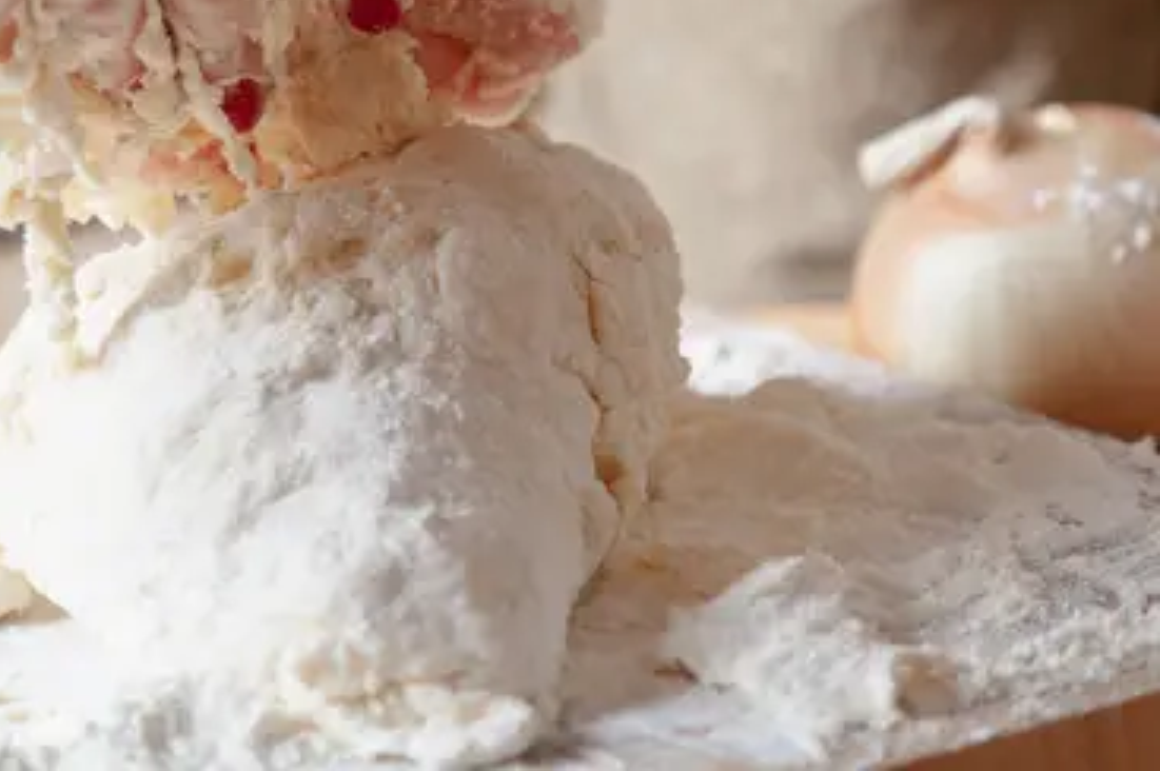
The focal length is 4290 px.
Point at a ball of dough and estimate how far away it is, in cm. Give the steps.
Location: (352, 440)
Edge pixels: (36, 579), (674, 295)
Span in the image = √((674 - 36)² + (579 - 295)²) = 698 px
Real span ≈ 16.0 cm
Distance = focal length × real span / span in the image = 4290 × 16.0 / 698 = 98.3 cm
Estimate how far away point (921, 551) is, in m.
1.026
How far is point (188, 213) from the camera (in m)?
1.045
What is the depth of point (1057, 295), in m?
1.142
